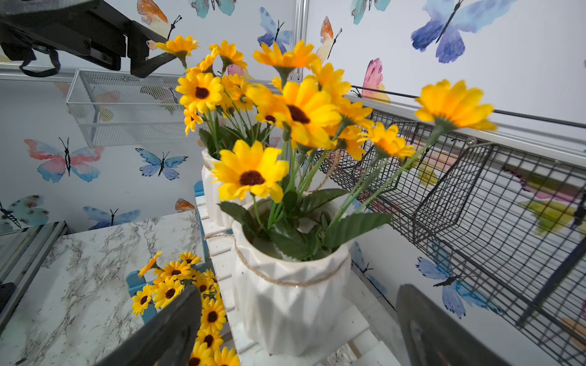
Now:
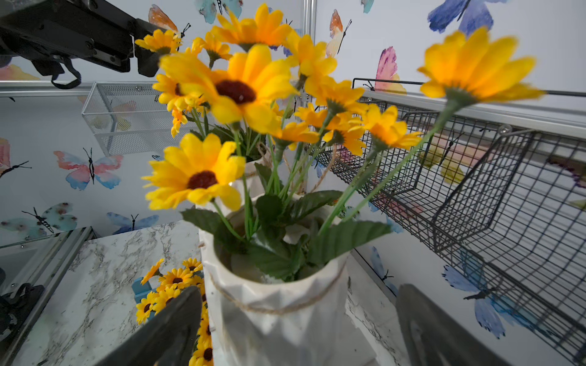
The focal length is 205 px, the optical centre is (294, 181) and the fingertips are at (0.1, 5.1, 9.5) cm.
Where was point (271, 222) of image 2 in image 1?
[287, 214]
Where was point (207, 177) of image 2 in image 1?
[256, 176]
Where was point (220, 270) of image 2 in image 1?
[255, 252]
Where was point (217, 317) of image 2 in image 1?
[243, 294]
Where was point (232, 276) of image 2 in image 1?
[265, 256]
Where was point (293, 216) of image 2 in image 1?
[302, 209]
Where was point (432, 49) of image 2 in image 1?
[427, 88]
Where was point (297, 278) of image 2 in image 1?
[315, 258]
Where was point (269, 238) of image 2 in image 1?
[287, 227]
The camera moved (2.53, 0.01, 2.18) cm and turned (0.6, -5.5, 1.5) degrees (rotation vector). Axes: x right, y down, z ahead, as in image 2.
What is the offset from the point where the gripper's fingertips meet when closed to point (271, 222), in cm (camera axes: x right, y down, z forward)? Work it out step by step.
In image 1: (287, 214)
Lens distortion: small
Corrected for the turn = (287, 214) rotated by (-0.6, 5.5, -1.5) degrees = (308, 216)
Disparity in x = 308 − 271 = 37 px
Pixels from centre = 308 − 294 = 14 px
Depth = (focal length × move right − pixels from centre × move ahead) ÷ disparity = (205 × 2.53 − 14 × 2.18) ÷ 37 = (518.65 − 30.52) ÷ 37 = 488.13 ÷ 37 = 13.2 cm
Right of the camera ≈ -1.5 cm
Down from the camera ≈ 2.4 cm
From the fingertips = (right, down, depth) − fingertips = (-1.5, 2.4, 13.2) − (0.1, 5.1, 9.5) = (-1.6, -2.7, 3.7) cm
Is that point where the fingertips would close? no
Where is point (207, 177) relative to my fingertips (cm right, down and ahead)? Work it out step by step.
In image 1: (256, 176)
Lens distortion: small
Corrected for the turn = (256, 176) rotated by (-0.6, 5.5, -1.5) degrees = (276, 179)
Disparity in x = 276 − 207 = 69 px
Pixels from centre = 276 − 294 = -18 px
Depth = (focal length × move right − pixels from centre × move ahead) ÷ disparity = (205 × 2.53 − (-18) × 2.18) ÷ 69 = (518.65 − (-39.24)) ÷ 69 = 557.89 ÷ 69 = 8.1 cm
Right of the camera = (x − centre x) × depth ÷ focal length = (207 − 294) × 8.1 ÷ 205 = -3.4 cm
Down from the camera = (y − centre y) × depth ÷ focal length = (177 − 181) × 8.1 ÷ 205 = -0.2 cm
From the fingertips = (right, down, depth) − fingertips = (-3.4, -0.2, 8.1) − (0.1, 5.1, 9.5) = (-3.5, -5.3, -1.4) cm
Is that point where the fingertips would close? no
